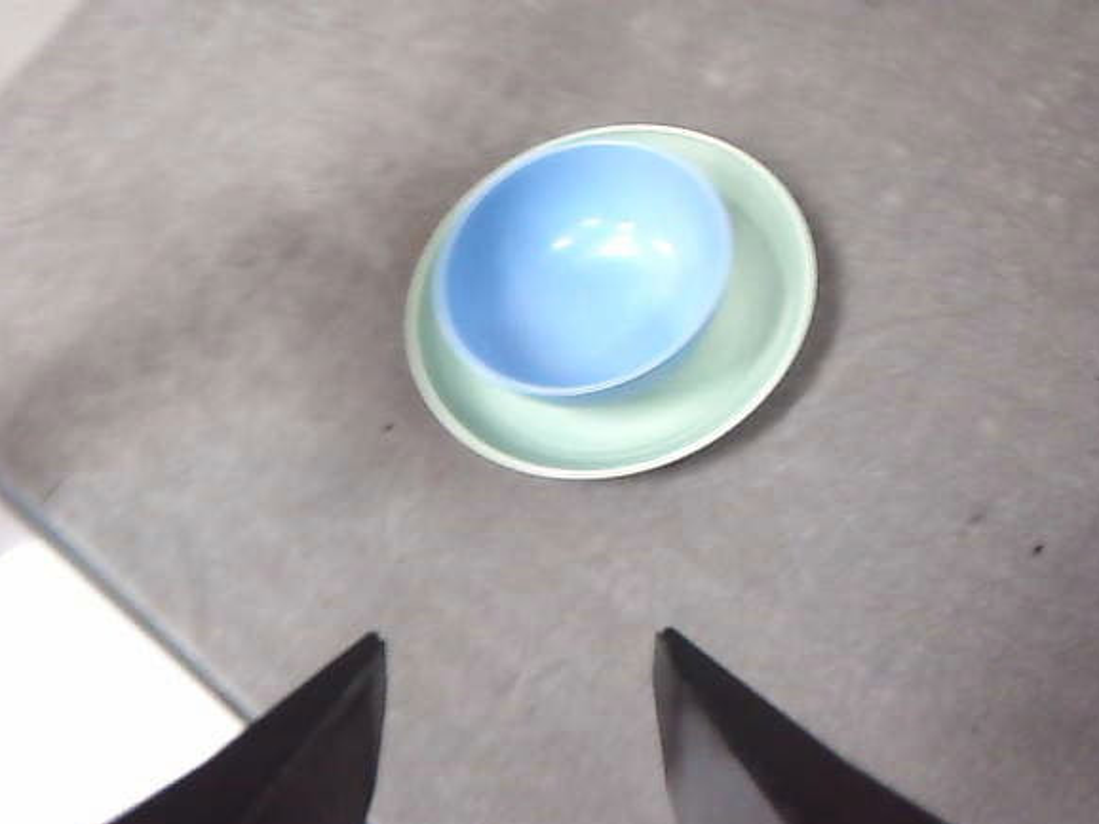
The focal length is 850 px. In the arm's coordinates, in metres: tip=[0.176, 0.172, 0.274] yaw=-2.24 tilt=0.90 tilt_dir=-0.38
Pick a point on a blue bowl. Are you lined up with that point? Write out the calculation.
Blue bowl: at (580, 263)
Spot straight below the gripper: (729, 816)
Gap right in the image: about -0.045 m
Gap up in the image: about 0.264 m
Image right, in the arm's axes = (cos(yaw), sin(yaw)) = (cos(-2.24), sin(-2.24)) = (-0.620, -0.784)
Image up, in the arm's axes = (-sin(yaw), cos(yaw)) = (0.784, -0.620)
Move = gap right * image right + gap up * image up = -0.045 * (-0.620, -0.784) + 0.264 * (0.784, -0.620) = (0.235, -0.128) m
Goal = tip + move = (0.176, 0.172) + (0.235, -0.128) = (0.411, 0.044) m
Length of the move = sqrt(0.235^2 + (-0.128)^2) = 0.268 m
Lined up (within 0.02 m)? 0.268 >= 0.02, so no
